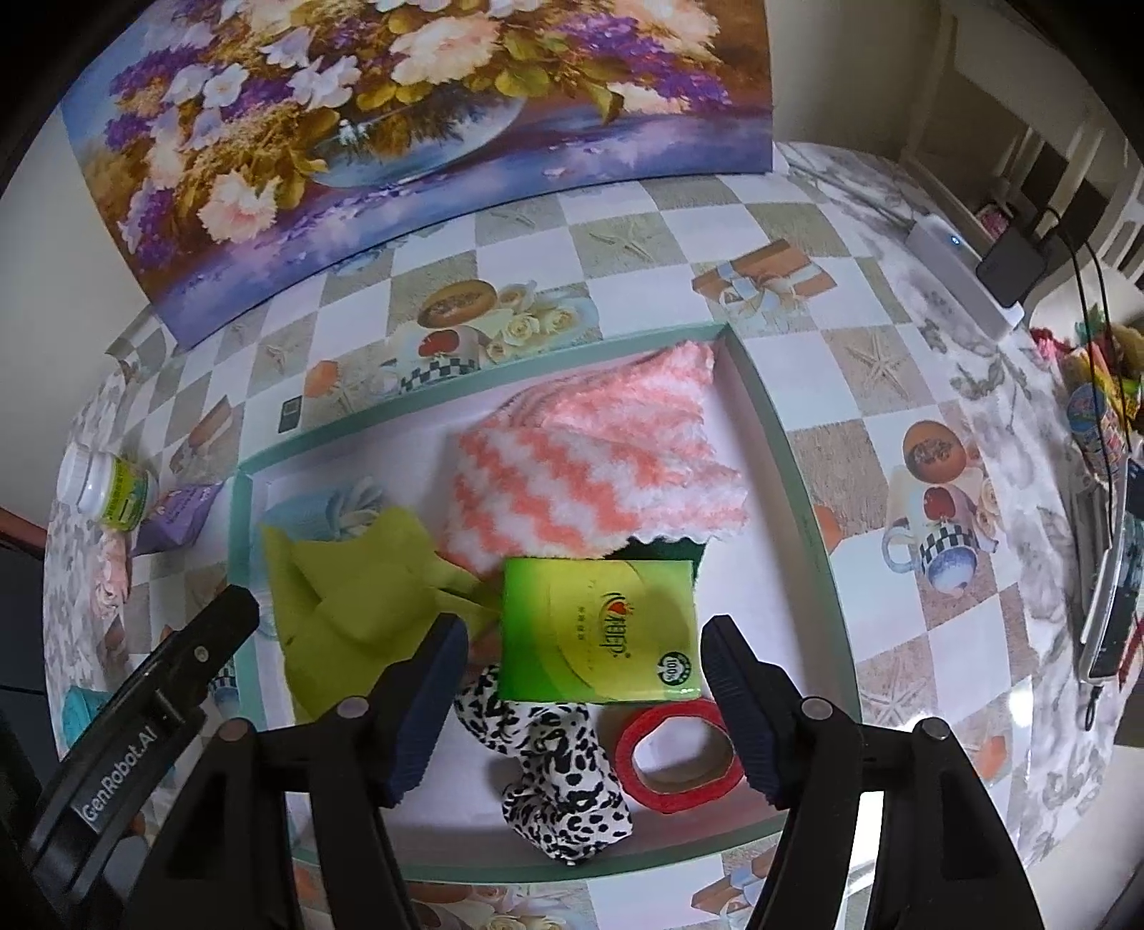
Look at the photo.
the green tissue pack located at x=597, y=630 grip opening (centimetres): 6.2
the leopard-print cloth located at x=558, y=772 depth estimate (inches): 5.1
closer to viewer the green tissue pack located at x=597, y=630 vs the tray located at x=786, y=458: green tissue pack
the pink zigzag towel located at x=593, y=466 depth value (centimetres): 13.4
